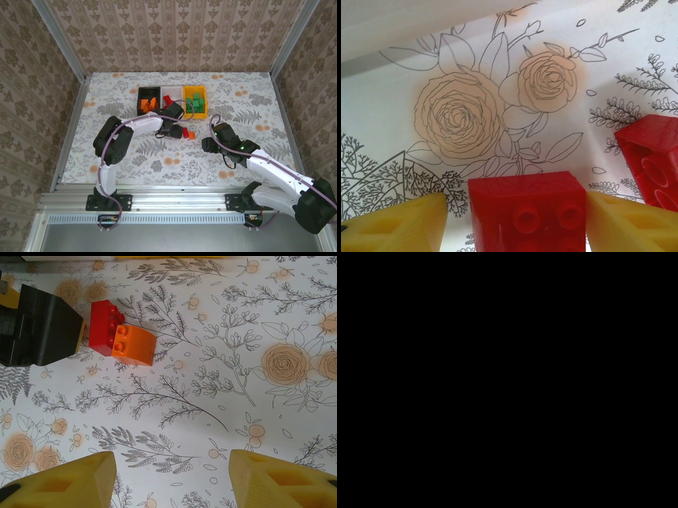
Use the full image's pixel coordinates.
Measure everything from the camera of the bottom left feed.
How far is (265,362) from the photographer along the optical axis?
7.39 inches

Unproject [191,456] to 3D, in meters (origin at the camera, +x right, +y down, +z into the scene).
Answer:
(0.019, 0.068, 0.187)

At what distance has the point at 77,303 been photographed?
9.79 inches

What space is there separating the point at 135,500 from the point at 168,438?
6.5cm

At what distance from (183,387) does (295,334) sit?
0.113 meters

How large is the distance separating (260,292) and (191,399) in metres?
0.126

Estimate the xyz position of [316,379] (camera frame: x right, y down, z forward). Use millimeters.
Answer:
(127, -2, 176)

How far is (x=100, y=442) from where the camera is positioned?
0.209 m

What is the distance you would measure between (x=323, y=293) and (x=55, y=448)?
0.307 meters

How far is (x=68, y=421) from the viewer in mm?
221

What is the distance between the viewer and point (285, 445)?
0.563 feet

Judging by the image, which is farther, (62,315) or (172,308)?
(172,308)

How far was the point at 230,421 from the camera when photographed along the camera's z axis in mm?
185

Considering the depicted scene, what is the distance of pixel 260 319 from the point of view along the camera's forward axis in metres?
0.196

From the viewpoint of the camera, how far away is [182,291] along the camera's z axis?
220 mm

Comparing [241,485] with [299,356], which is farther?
[299,356]

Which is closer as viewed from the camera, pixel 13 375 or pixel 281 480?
pixel 281 480
